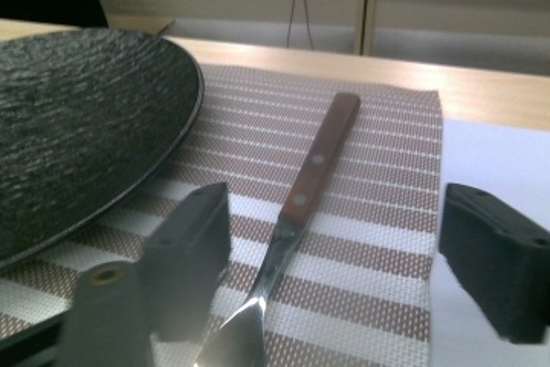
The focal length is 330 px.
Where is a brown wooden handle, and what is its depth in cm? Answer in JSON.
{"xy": [306, 191], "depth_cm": 15.2}
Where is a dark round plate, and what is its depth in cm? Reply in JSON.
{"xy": [92, 92], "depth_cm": 21.0}
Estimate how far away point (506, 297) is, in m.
0.072
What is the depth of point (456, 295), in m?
0.122
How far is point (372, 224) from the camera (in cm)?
14.6
